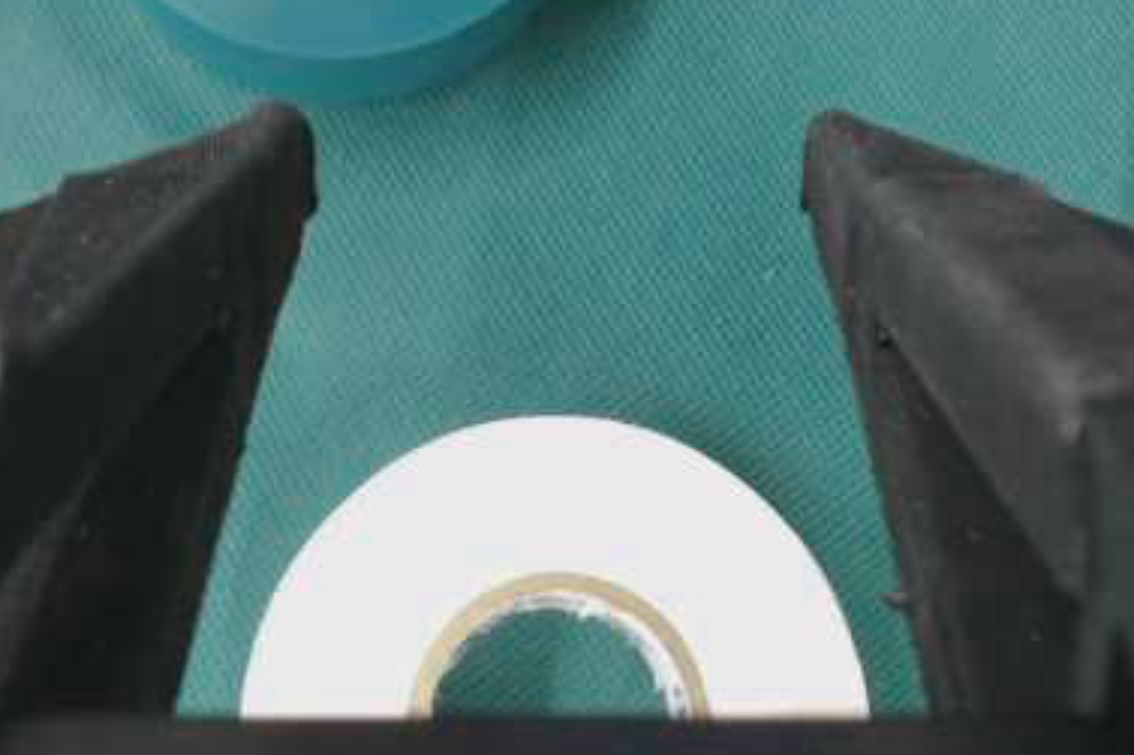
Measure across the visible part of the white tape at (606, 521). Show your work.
True size: about 6.4 cm
Opposite edges: (290, 568), (819, 568)
Size in pixels = 819 - 290 = 529 px
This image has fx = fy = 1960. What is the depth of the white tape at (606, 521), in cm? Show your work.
Depth = focal length * true size / size in pixels = 1960 * 6.4 / 529 = 23.7 cm
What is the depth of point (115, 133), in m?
0.271
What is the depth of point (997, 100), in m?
0.284
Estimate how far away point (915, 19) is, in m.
0.288
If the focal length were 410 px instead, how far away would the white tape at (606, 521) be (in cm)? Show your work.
Depth = focal length * true size / size in pixels = 410 * 6.4 / 529 = 5.0 cm
